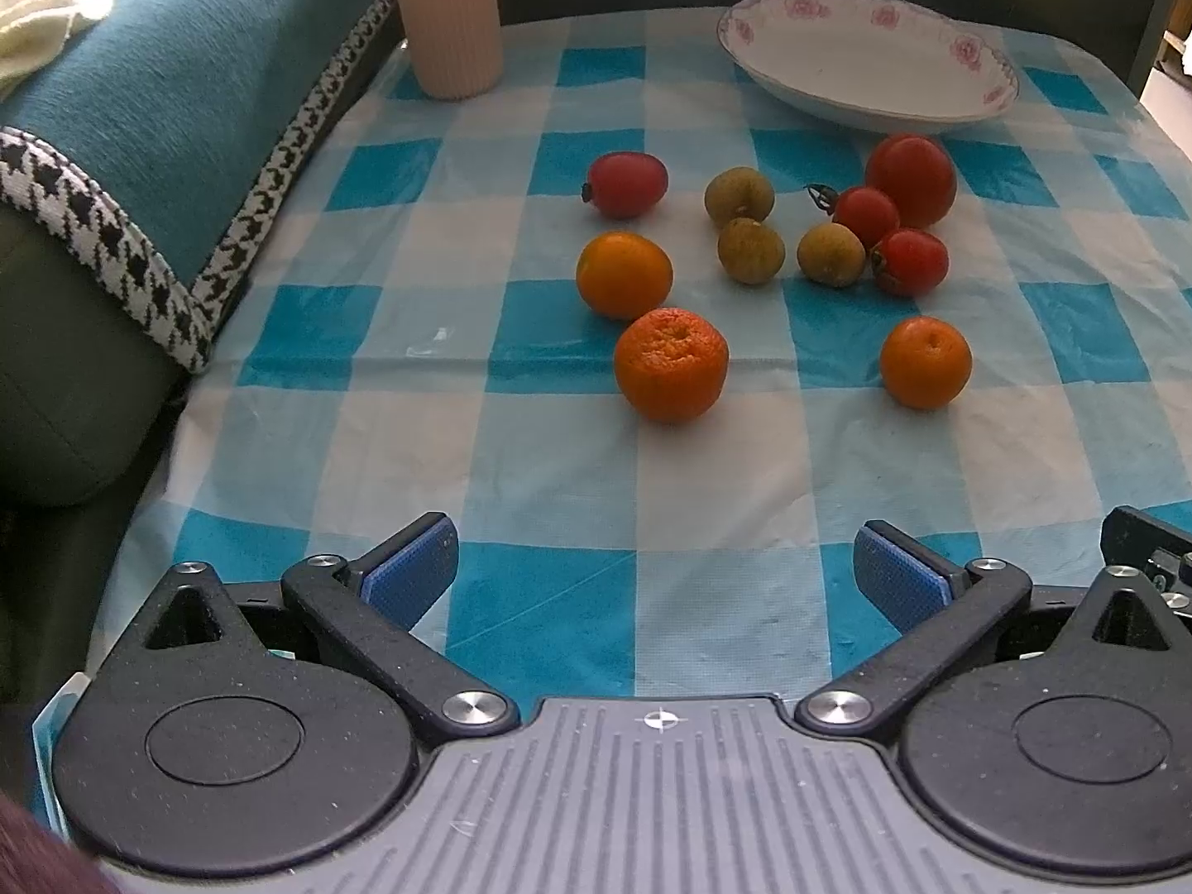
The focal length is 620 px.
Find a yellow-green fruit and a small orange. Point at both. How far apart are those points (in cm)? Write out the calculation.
Yellow-green fruit: at (751, 250), depth ≈ 22.8 cm
Small orange: at (672, 359), depth ≈ 18.6 cm
Gap in the image plane ≈ 5.2 cm
Depth gap = 22.8 − 18.6 = 4.2 cm
Distance = √(gap in the image plane² + depth gap²) = √(5.2² + 4.2²) = 6.7 cm
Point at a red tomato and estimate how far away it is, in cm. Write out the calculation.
Pixel: (627, 184)
Edge pixels: (584, 185), (667, 185)
Size in the image = 667 − 584 = 83 px
Physical size ≈ 3.5 cm
Depth = focal length × physical size / size in the image = 620 × 3.5 / 83 = 26.1 cm
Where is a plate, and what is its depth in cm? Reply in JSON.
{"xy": [861, 60], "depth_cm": 34.0}
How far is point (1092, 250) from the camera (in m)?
0.250
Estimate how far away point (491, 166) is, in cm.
29.3
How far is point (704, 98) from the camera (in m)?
0.325
